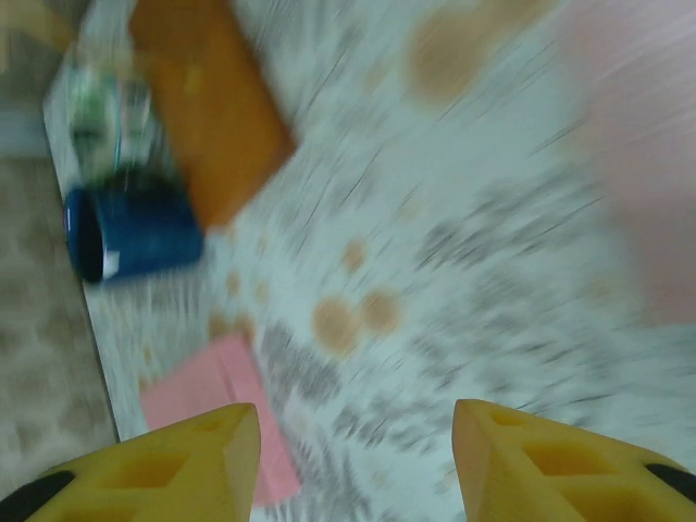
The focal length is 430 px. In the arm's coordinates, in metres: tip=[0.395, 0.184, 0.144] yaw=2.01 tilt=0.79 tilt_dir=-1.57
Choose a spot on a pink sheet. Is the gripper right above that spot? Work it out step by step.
Pink sheet: at (233, 381)
Where the gripper would land: (553, 307)
Offset right in the picture: about -0.226 m
Offset up in the picture: about -0.087 m
Picture right, in the arm's axes = (cos(yaw), sin(yaw)) = (cos(2.01), sin(2.01)) = (-0.425, 0.905)
Picture up, in the arm's axes = (-sin(yaw), cos(yaw)) = (-0.905, -0.425)
Move = offset right * picture right + offset up * picture up = -0.226 * (-0.425, 0.905) + (-0.087) * (-0.905, -0.425) = (0.175, -0.168) m
Goal = tip + move = (0.395, 0.184) + (0.175, -0.168) = (0.570, 0.016) m
Length of the move = sqrt(0.175^2 + (-0.168)^2) = 0.243 m
Lined up (within 0.02 m)? 0.243 >= 0.02, so no
